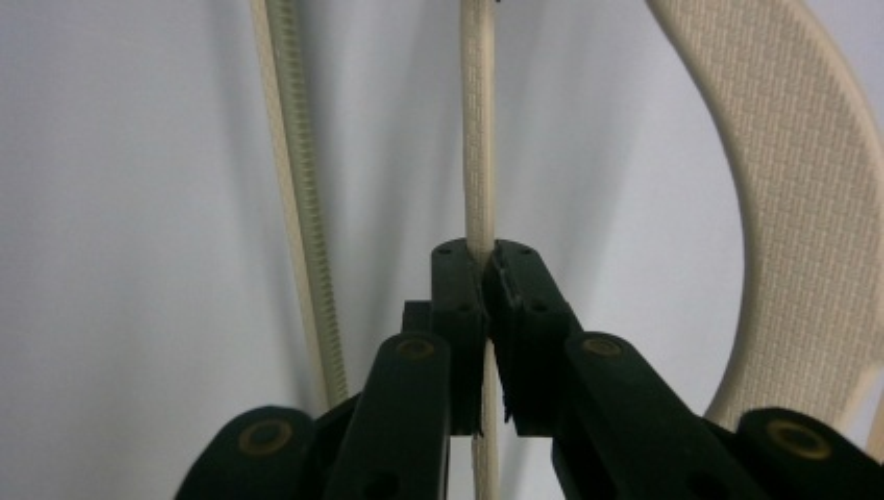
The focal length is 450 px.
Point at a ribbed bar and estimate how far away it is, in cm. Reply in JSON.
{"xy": [297, 198], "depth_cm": 14.5}
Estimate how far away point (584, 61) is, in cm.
17.6
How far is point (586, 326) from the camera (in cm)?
20.0
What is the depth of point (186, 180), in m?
0.137
